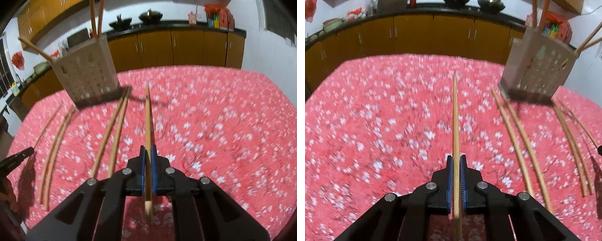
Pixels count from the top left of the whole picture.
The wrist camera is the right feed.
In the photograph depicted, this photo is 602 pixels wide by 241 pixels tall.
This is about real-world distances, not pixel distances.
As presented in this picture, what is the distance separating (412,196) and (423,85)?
0.662 ft

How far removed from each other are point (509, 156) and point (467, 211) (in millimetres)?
115

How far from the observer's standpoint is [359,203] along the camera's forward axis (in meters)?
0.092

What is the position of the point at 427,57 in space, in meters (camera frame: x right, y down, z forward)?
(-0.069, -0.168, 0.322)

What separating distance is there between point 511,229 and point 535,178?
0.128 meters

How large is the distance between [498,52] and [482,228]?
4.820 ft

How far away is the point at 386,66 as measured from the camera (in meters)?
0.277

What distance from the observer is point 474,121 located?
188 millimetres

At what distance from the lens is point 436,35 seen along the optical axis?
1.077 m

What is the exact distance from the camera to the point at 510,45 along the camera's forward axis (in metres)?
1.159

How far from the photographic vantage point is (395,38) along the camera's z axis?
1.050m

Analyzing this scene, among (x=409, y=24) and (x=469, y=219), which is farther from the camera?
(x=409, y=24)

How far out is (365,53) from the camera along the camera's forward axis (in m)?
1.094

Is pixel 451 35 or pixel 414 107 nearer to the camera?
pixel 414 107

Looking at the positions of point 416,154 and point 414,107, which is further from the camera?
point 414,107

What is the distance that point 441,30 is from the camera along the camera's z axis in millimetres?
1041

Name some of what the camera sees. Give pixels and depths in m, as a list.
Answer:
- perforated holder [537, 65]: 0.183 m
- table [348, 115]: 0.166 m

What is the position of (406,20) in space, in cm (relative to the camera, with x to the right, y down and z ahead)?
(-43.4, -92.4, 93.0)
